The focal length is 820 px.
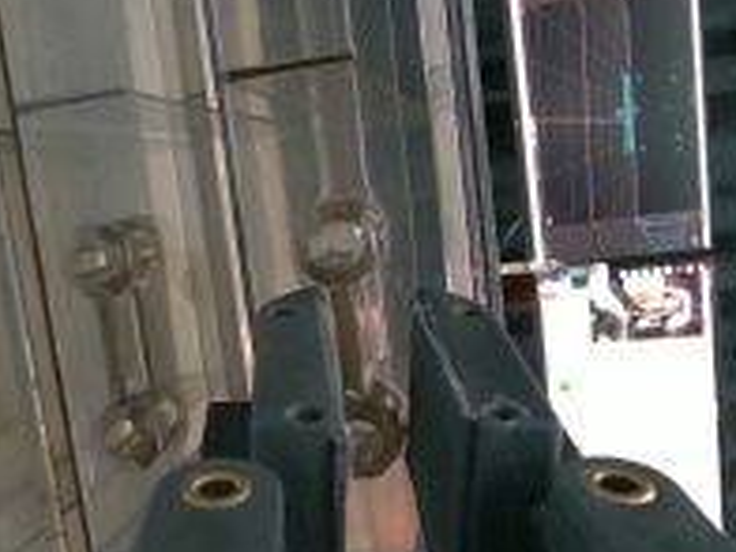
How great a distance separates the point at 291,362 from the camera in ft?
0.280

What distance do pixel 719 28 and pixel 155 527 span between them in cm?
198.5

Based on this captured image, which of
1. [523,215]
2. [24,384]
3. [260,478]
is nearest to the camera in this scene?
[260,478]

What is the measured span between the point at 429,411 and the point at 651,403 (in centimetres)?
176.1

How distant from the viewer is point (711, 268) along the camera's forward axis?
1.694 m

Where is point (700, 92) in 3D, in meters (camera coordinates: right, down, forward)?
(0.630, -0.350, 1.627)

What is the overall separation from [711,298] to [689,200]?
20.9 cm

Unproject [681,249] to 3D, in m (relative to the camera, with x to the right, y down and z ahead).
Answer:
(0.617, -0.050, 1.677)

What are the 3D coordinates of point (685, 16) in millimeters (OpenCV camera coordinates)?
(593, -487, 1605)

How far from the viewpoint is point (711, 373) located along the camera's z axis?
1738mm

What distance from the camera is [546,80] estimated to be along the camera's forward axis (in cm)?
162.0

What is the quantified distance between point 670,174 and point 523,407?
168.4 centimetres

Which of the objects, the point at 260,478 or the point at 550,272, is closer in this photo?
the point at 260,478

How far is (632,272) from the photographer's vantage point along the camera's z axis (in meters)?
1.681

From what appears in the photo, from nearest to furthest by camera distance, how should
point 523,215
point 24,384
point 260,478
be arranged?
point 260,478, point 24,384, point 523,215

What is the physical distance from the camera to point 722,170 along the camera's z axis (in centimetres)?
186.2

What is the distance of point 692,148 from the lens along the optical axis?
5.390ft

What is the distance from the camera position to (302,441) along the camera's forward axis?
2.94 inches

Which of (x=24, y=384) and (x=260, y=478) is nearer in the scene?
(x=260, y=478)

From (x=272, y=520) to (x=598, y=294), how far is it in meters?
1.685

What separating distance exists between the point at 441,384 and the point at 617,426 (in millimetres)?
1754

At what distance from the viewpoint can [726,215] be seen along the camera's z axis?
73.98 inches
